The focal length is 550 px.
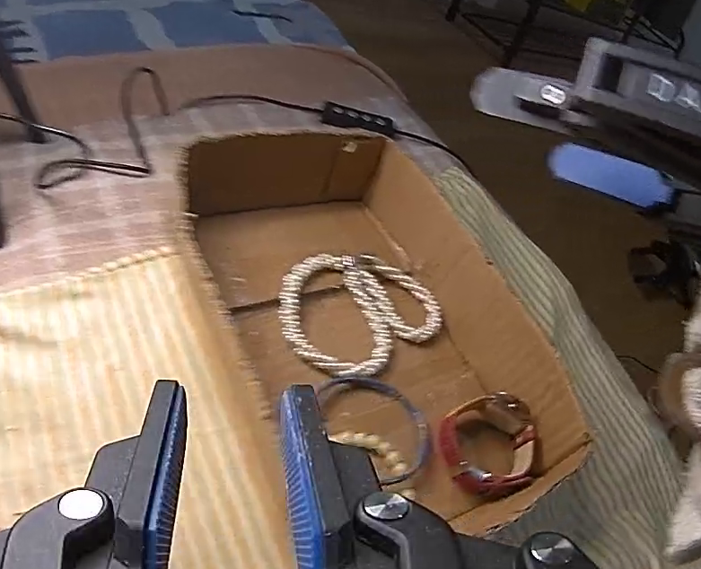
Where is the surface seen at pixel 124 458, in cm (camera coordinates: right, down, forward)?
(-3.8, 3.1, 8.6)

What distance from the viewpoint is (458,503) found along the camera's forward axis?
0.291 metres

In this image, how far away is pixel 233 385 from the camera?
0.265 metres

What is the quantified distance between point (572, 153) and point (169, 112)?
1.082 ft

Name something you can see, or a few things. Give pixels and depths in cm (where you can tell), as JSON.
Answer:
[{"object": "cardboard box", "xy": [515, 317], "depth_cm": 32.9}, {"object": "cream bead bracelet", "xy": [372, 451]}, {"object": "red-strapped watch", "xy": [488, 442], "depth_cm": 31.9}]

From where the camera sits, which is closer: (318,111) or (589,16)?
(318,111)

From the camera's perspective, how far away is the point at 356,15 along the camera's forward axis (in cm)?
161.2

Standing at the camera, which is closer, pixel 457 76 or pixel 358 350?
pixel 358 350

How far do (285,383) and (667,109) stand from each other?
238 millimetres

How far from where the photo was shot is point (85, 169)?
0.359 metres

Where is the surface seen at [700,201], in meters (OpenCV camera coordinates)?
(0.144, -0.030, 0.189)

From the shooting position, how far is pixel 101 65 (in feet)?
1.458

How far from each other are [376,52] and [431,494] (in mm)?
1403

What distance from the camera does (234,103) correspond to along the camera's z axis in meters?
0.466

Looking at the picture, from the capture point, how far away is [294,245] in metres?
0.369

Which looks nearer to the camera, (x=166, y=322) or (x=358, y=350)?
(x=166, y=322)

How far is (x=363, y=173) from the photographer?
40.5cm

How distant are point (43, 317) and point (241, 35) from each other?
17.77 inches
